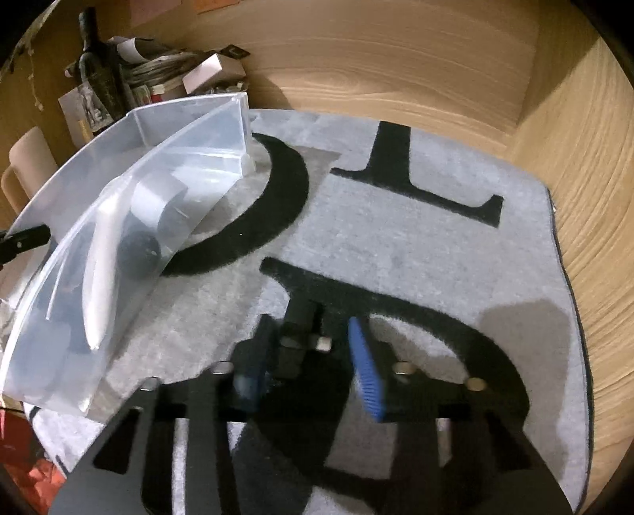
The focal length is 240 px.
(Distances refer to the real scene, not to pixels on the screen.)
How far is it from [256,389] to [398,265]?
11.6 cm

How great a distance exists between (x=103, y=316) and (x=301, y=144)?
241 millimetres

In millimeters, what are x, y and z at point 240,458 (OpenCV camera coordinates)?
(-33, 91, 84)

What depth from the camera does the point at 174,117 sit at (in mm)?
185

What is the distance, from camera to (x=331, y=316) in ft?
0.429

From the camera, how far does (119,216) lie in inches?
3.91

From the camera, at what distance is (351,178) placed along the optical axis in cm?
20.6

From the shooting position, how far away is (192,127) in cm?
12.6

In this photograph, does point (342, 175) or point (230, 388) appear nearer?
point (230, 388)

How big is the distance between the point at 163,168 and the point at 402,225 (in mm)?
167

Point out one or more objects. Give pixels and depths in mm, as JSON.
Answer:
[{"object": "bin", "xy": [159, 119], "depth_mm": 191}, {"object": "mat", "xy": [416, 246], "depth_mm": 160}]

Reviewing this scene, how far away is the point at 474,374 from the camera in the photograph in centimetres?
10.4

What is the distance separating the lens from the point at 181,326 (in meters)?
0.126

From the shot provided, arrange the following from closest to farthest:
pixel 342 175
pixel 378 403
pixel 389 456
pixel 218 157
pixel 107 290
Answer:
pixel 378 403
pixel 389 456
pixel 107 290
pixel 218 157
pixel 342 175

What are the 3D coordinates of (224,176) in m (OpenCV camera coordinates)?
(-0.071, -0.072, 0.185)

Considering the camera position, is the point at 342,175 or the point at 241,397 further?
the point at 342,175

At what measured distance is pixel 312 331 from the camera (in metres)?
0.123
